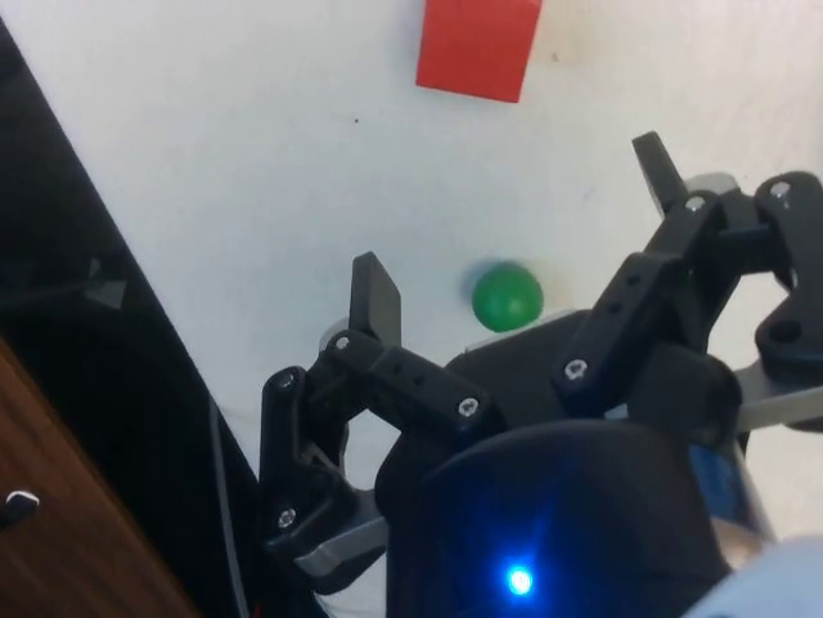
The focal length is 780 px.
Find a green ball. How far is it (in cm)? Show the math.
Position in the image: (507, 296)
Endpoints: (477, 318), (535, 279)
Size in the image = √((535 - 477)² + (318 - 279)²) = 70 px
Physical size ≈ 4.2 cm
Distance from the camera = focal length × physical size / size in the image = 780 × 4.2 / 70 = 46.8 cm
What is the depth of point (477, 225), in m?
0.475
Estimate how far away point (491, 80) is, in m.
0.359
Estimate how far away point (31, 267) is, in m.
1.654
